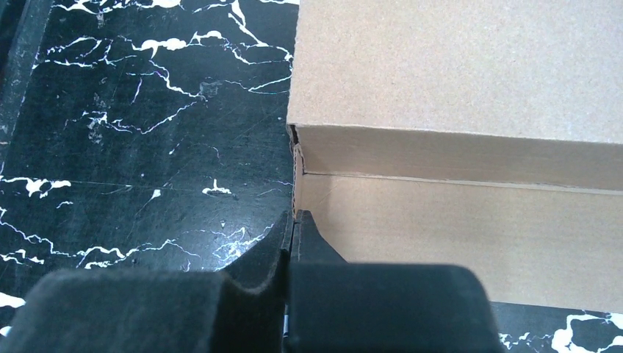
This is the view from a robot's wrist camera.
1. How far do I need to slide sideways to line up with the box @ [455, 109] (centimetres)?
right by 6.1cm
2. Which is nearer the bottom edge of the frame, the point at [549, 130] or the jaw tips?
the jaw tips
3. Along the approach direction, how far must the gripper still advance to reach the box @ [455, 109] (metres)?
~0.011m
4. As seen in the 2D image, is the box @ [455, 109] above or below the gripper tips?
above
